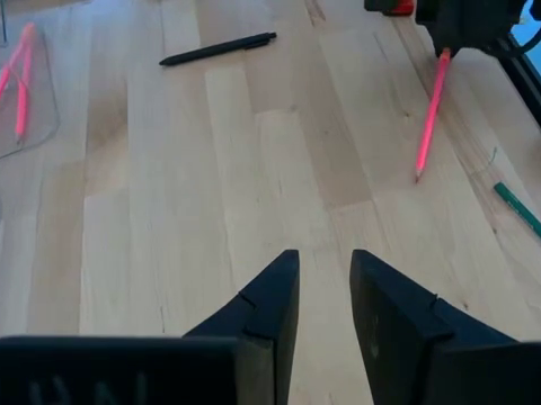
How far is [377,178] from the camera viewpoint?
352 mm

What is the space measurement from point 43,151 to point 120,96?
0.341 ft

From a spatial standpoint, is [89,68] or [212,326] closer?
[212,326]

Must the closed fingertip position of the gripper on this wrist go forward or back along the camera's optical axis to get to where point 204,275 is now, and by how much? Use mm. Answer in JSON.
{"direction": "forward", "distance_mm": 225}

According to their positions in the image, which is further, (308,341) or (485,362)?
(308,341)

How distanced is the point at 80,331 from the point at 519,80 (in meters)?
0.503

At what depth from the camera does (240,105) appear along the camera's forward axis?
0.413 m

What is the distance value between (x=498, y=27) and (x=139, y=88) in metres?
0.375

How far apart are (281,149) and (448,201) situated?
17.1cm

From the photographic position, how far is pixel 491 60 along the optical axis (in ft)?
1.299

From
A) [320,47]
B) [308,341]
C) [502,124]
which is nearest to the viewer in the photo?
[308,341]

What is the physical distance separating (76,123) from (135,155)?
0.309ft

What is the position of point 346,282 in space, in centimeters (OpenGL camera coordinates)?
(6.6, -7.0, -31.3)

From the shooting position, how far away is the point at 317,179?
360mm

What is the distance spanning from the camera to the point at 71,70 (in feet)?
1.545

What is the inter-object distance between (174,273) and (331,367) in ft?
0.526

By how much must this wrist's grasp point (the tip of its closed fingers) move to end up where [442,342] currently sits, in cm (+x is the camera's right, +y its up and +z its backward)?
(1.0, -0.2, 5.4)

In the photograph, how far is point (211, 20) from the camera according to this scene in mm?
479

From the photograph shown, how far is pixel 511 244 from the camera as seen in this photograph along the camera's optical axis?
30.7cm

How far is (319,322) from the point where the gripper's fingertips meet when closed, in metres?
0.211

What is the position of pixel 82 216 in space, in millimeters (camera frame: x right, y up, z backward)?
(-188, -14, -377)

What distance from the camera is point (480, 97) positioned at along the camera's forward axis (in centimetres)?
37.7

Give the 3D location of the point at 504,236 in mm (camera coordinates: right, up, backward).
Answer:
(209, -31, -311)

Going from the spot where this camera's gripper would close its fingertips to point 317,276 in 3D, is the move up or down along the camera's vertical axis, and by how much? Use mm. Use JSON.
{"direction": "down", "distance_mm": 45}

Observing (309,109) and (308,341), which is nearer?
(308,341)

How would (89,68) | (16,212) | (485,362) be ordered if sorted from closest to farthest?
(485,362), (16,212), (89,68)

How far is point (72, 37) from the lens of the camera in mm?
497
